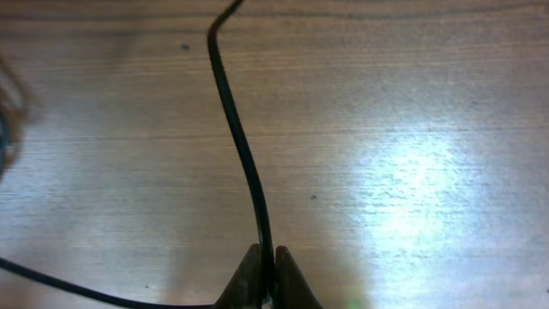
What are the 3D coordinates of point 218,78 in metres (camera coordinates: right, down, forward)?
(-0.036, -0.049, 0.187)

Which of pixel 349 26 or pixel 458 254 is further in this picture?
pixel 458 254

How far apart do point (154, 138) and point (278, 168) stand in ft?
0.304

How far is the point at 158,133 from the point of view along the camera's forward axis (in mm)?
205

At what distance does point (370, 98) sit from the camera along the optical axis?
0.191 meters

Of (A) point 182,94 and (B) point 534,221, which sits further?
(B) point 534,221

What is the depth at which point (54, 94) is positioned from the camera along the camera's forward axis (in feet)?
0.631

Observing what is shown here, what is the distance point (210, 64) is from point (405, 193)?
0.562 feet

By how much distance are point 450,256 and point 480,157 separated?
9.9 centimetres

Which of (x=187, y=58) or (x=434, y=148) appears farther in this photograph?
(x=434, y=148)

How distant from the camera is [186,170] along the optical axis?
219 millimetres

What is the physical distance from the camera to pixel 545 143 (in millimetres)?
205

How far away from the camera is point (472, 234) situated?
243mm

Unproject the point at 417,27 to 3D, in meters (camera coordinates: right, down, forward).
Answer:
(0.085, -0.075, 0.171)

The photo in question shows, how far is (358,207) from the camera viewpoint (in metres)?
0.232

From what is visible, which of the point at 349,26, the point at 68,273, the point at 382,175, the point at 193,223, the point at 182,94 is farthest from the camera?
the point at 68,273

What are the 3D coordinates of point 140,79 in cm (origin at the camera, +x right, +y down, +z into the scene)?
(-8.8, -4.9, 18.8)

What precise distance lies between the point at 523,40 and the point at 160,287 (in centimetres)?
34.1

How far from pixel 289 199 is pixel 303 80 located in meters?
0.094

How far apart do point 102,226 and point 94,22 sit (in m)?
0.162

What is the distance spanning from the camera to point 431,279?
0.883 feet

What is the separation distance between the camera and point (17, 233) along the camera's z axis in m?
0.249

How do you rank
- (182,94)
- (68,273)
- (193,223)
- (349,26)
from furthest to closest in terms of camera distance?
(68,273) > (193,223) > (182,94) > (349,26)
